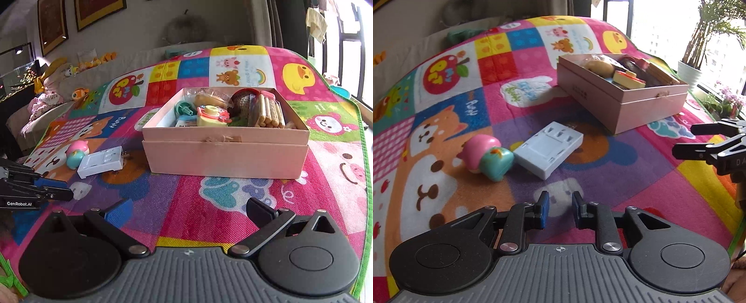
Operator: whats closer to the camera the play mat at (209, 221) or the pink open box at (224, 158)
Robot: The play mat
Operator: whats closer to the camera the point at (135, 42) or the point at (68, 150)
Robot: The point at (68, 150)
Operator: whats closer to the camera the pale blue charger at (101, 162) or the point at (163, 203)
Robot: The point at (163, 203)
